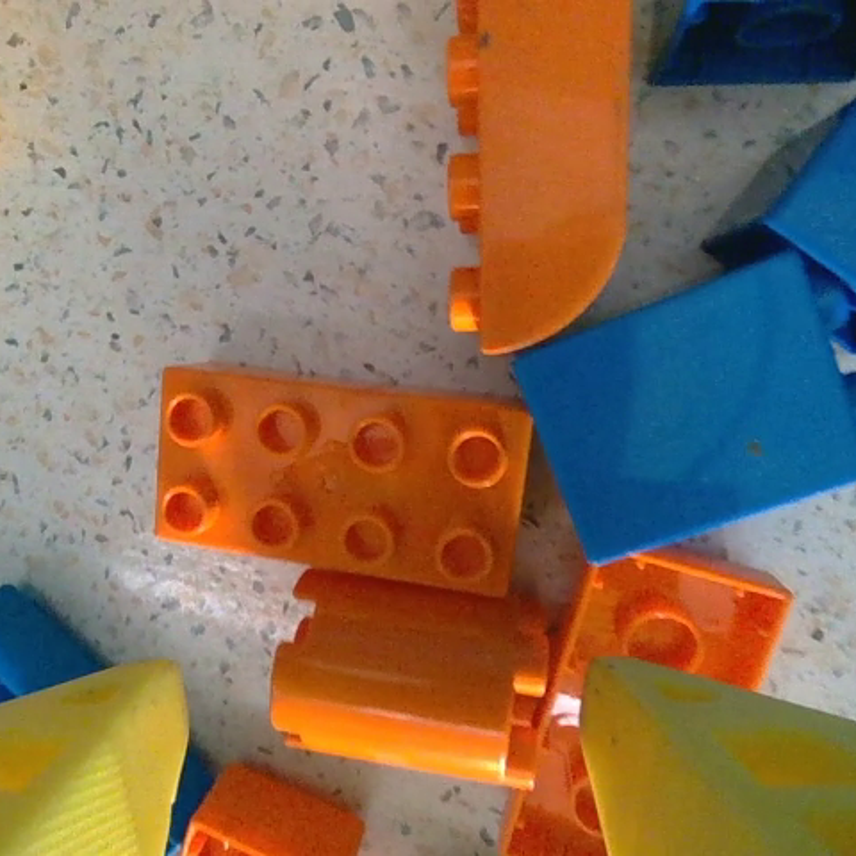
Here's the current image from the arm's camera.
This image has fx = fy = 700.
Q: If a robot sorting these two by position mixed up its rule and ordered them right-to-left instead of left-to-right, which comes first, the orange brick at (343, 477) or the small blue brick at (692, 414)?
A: the small blue brick
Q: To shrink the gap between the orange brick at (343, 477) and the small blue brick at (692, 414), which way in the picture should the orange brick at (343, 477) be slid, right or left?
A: right
